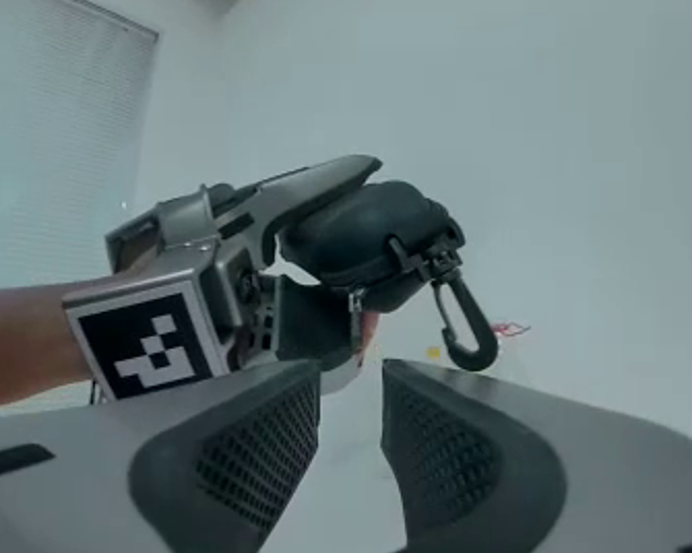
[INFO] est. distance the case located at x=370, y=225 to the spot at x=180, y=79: 161.7 centimeters
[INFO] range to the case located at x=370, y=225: 14.3 centimeters
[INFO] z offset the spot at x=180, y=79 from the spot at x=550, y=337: 73.1 centimeters
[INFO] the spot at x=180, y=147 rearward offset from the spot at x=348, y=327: 105.4 centimeters
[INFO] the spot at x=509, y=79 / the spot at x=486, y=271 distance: 38.4 centimeters
